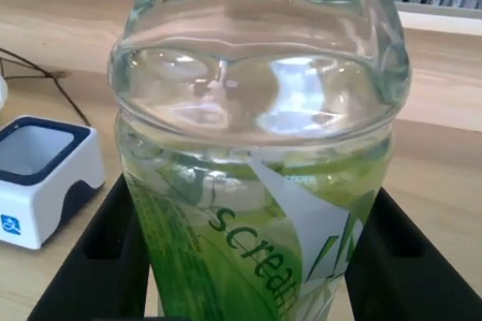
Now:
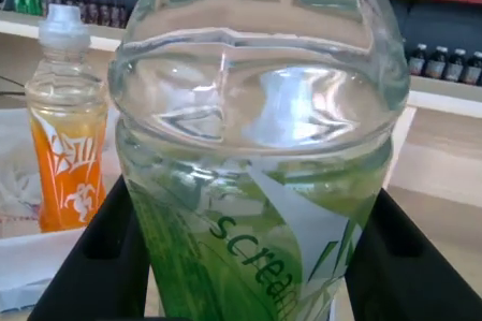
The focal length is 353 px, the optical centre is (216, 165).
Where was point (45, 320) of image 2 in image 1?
on the gripper
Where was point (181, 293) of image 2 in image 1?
on the gripper
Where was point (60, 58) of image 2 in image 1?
out of view
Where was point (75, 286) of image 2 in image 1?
on the gripper
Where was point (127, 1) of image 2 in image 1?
out of view
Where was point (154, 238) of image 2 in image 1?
on the gripper
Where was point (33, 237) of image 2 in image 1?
out of view
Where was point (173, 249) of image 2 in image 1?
on the gripper
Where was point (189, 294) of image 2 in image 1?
on the gripper
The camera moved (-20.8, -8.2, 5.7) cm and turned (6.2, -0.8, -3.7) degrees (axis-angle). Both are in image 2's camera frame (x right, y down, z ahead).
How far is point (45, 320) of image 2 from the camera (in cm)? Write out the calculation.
In image 1: it moves with the camera, so can't triangulate
Estimated depth ≈ 6.5 cm
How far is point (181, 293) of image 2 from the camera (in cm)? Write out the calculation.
In image 1: it moves with the camera, so can't triangulate
Estimated depth ≈ 9.1 cm
